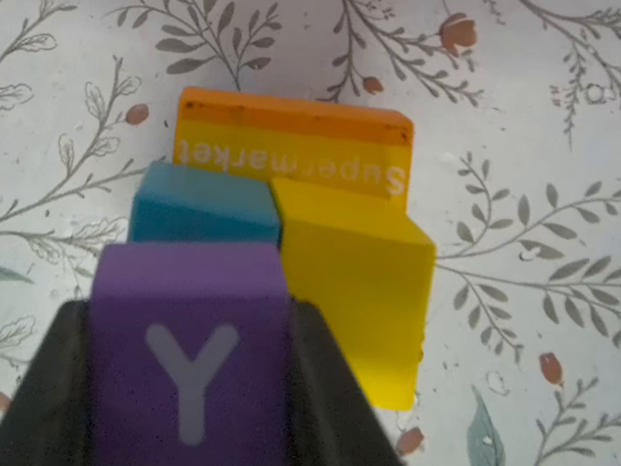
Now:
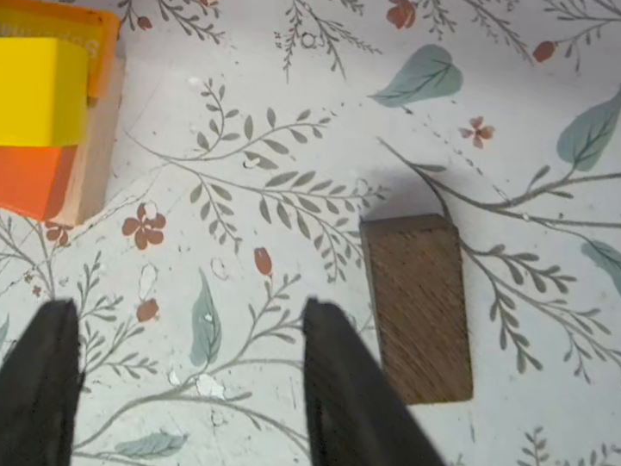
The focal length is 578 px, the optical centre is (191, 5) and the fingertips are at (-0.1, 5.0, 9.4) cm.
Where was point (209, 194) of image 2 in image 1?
[478, 296]
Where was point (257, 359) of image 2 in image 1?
out of view
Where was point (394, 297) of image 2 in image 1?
out of view
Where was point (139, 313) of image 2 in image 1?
[399, 445]
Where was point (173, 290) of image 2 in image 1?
[440, 414]
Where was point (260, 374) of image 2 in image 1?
out of view
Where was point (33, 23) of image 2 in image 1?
[300, 148]
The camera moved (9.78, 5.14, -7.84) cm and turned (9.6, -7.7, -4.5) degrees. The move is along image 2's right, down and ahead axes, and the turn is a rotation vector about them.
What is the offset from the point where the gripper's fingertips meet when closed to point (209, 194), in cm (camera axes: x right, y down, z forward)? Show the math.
Match in image 1: (478, 296)
Lens distortion: small
Without the rotation = (478, 296) rotated by (-9.6, 7.7, 4.5) degrees = (591, 494)
Parallax in x = 591 - 209 = 382 px
Pixels from centre = 591 - 191 = 400 px
Depth = (focal length * move right - pixels from centre * move ahead) / parallax = (578 * 9.78 - 400 * (-7.84)) / 382 = (5652.84 - (-3136)) / 382 = 8788.84 / 382 = 23.0 cm
Right of the camera ~ 0.7 cm
Down from the camera ~ 7.0 cm
From the fingertips = (right, down, depth) - fingertips = (0.7, 7.0, 23.0) - (-0.1, 5.0, 9.4) = (0.8, 2.0, 13.6) cm
Between the fingers? no
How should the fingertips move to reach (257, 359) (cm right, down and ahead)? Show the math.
Match in image 1: out of view, so can't triangulate
Depth ~ 21.8 cm
Right of the camera ~ 2.5 cm
Down from the camera ~ 12.5 cm
From the fingertips = (right, down, depth) - fingertips = (2.5, 12.5, 21.8) - (-0.1, 5.0, 9.4) = (2.6, 7.5, 12.4) cm
Between the fingers? no
